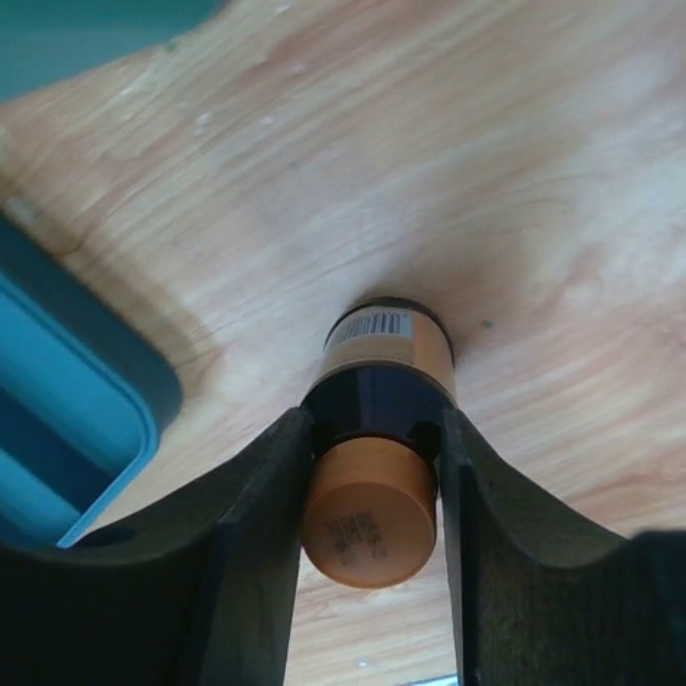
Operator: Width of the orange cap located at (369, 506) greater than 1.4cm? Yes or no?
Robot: yes
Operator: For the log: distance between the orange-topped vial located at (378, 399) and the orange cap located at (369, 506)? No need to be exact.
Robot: 3cm
